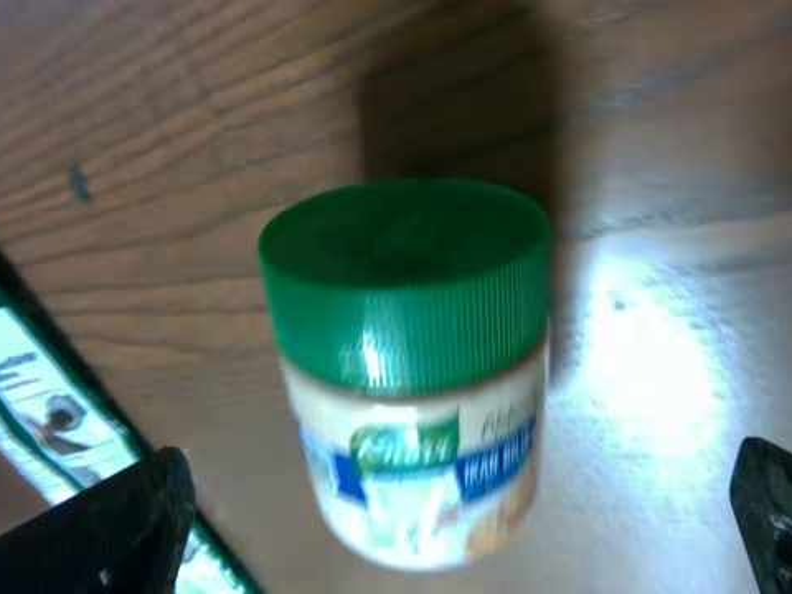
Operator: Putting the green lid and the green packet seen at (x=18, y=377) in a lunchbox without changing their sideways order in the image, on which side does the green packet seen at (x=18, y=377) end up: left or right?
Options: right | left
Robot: left
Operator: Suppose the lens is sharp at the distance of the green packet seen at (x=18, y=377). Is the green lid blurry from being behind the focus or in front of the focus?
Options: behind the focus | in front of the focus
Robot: in front of the focus
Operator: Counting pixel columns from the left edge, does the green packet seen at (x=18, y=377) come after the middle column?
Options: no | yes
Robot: no
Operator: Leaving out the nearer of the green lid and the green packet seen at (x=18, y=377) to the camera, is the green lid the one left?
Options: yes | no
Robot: no
